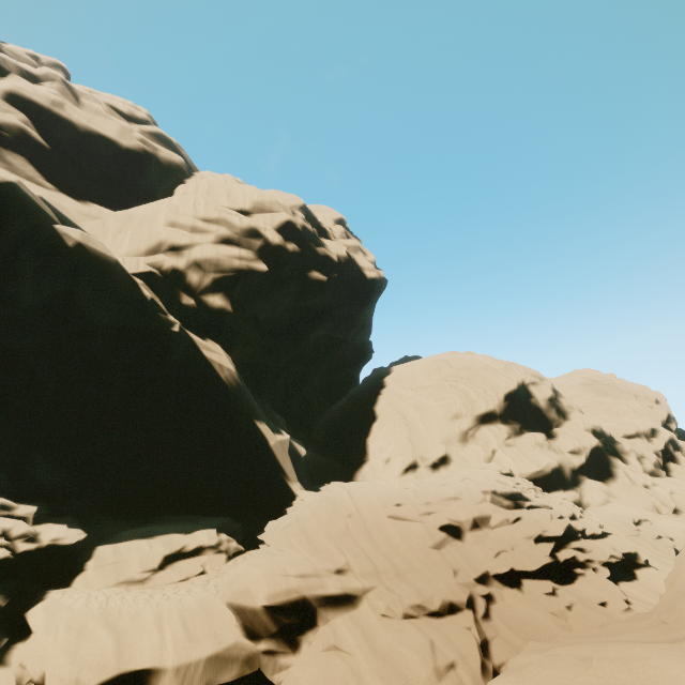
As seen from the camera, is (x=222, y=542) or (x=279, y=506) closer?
(x=222, y=542)

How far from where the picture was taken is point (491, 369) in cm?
2672

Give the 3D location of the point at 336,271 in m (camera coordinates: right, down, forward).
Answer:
(-0.61, -7.42, 35.69)

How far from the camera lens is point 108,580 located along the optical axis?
10.2 meters

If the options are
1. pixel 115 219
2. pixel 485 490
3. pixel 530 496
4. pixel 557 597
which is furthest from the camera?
pixel 115 219

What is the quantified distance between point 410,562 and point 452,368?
60.8 ft

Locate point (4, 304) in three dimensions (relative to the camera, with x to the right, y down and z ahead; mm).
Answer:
(-14181, -1596, 14383)

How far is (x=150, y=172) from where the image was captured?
3631cm

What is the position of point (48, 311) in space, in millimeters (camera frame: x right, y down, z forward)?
(-12954, -1345, 15102)

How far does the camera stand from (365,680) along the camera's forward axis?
802cm

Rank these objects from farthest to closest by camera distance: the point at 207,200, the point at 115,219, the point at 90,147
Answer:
the point at 90,147, the point at 207,200, the point at 115,219

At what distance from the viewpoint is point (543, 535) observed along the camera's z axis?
1377 centimetres

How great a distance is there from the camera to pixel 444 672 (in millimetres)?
8438

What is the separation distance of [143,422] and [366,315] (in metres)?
29.3

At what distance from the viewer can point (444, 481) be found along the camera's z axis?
18156mm

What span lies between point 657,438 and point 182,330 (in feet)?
141

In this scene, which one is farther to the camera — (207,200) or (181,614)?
(207,200)

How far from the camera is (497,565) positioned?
12.9 m

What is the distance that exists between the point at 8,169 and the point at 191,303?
17.9 metres

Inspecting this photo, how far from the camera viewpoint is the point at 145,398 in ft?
55.6

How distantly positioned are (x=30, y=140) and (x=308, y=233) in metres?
23.1

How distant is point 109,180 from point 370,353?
31.7m

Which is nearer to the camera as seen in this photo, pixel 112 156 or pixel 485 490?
pixel 485 490
